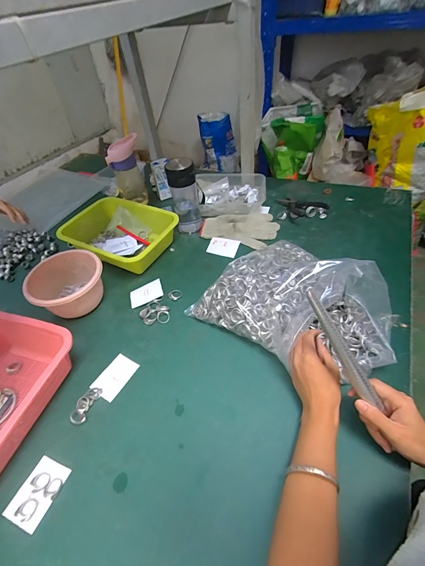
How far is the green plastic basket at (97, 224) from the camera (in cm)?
72.1
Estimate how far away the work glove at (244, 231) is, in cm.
75.3
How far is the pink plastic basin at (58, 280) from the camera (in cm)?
60.8
